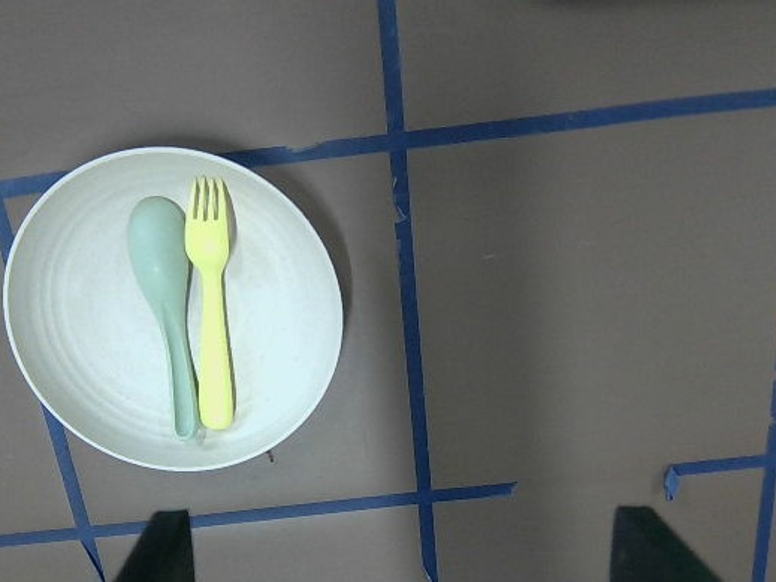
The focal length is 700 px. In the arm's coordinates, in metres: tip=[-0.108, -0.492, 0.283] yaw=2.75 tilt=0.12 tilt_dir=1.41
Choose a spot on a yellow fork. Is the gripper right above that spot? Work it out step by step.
Yellow fork: pixel (207, 223)
Going straight down, the gripper lands at: (365, 272)
Offset right in the picture ~ -0.091 m
Offset up in the picture ~ 0.034 m
Picture right, in the arm's axes = (cos(yaw), sin(yaw)) = (cos(2.75), sin(2.75)) = (-0.924, 0.382)
Picture up, in the arm's axes = (-sin(yaw), cos(yaw)) = (-0.382, -0.924)
Move = offset right * picture right + offset up * picture up = -0.091 * (-0.924, 0.382) + 0.034 * (-0.382, -0.924) = (0.071, -0.066) m
Goal = tip + move = (-0.108, -0.492) + (0.071, -0.066) = (-0.037, -0.558) m
Length of the move = sqrt(0.071**2 + (-0.066)**2) = 0.097 m
Lined up (within 0.02 m)? 0.097 >= 0.02, so no
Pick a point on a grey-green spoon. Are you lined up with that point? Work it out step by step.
Grey-green spoon: pixel (156, 223)
Going straight down, the gripper lands at: (365, 272)
Offset right in the picture ~ -0.123 m
Offset up in the picture ~ 0.034 m
Picture right, in the arm's axes = (cos(yaw), sin(yaw)) = (cos(2.75), sin(2.75)) = (-0.924, 0.382)
Picture up, in the arm's axes = (-sin(yaw), cos(yaw)) = (-0.382, -0.924)
Move = offset right * picture right + offset up * picture up = -0.123 * (-0.924, 0.382) + 0.034 * (-0.382, -0.924) = (0.101, -0.078) m
Goal = tip + move = (-0.108, -0.492) + (0.101, -0.078) = (-0.007, -0.570) m
Length of the move = sqrt(0.101**2 + (-0.078)**2) = 0.128 m
Lined up (within 0.02 m)? 0.128 >= 0.02, so no
